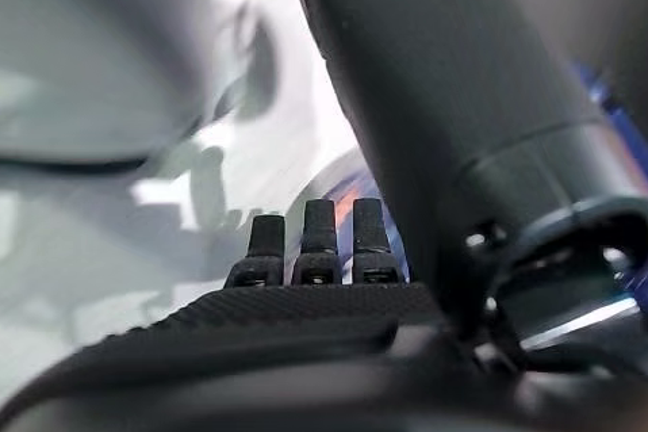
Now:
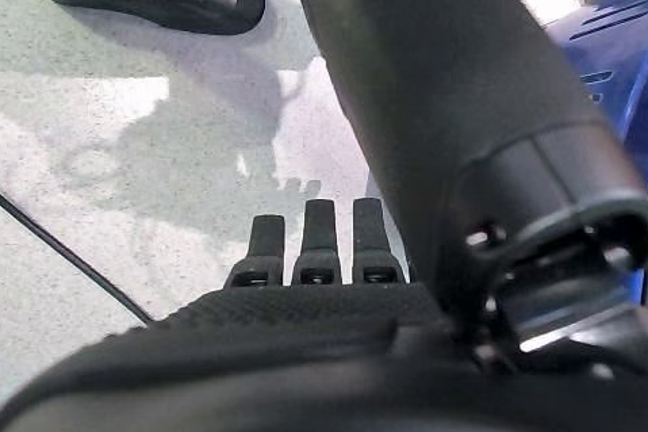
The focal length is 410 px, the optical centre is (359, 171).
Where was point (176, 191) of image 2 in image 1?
[49, 332]
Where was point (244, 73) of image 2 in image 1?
[124, 211]
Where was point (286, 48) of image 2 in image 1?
[167, 185]
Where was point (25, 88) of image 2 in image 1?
out of view
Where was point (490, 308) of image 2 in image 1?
on the gripper
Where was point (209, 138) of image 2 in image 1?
[86, 276]
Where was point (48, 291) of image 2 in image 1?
out of view
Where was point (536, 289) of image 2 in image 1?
on the gripper
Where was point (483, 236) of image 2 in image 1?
on the gripper
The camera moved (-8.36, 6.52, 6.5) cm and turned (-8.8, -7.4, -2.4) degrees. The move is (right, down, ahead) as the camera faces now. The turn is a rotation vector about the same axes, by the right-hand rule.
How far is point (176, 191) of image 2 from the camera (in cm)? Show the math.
Same point in image 1: (49, 332)
Lens distortion: small
Corrected for the turn = (49, 332) rotated by (8.8, 7.4, 2.4) degrees = (131, 243)
Shift in y = 243 − 191 = 52 px
Pixels from centre = 243 − 171 = 72 px
Depth = (focal length × move down − pixels from centre × move ahead) ÷ shift = (410 × 6.52 − 72 × 6.5) ÷ 52 = (2673.2 − 468) ÷ 52 = 2205.2 ÷ 52 = 42.4 cm
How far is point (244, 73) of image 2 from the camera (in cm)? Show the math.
Same point in image 1: (124, 211)
Lens distortion: small
Corrected for the turn = (124, 211) rotated by (8.8, 7.4, 2.4) degrees = (190, 139)
Shift in y = 139 − 73 = 66 px
Pixels from centre = 139 − 171 = -32 px
Depth = (focal length × move down − pixels from centre × move ahead) ÷ shift = (410 × 6.52 − (-32) × 6.5) ÷ 66 = (2673.2 − (-208)) ÷ 66 = 2881.2 ÷ 66 = 43.7 cm
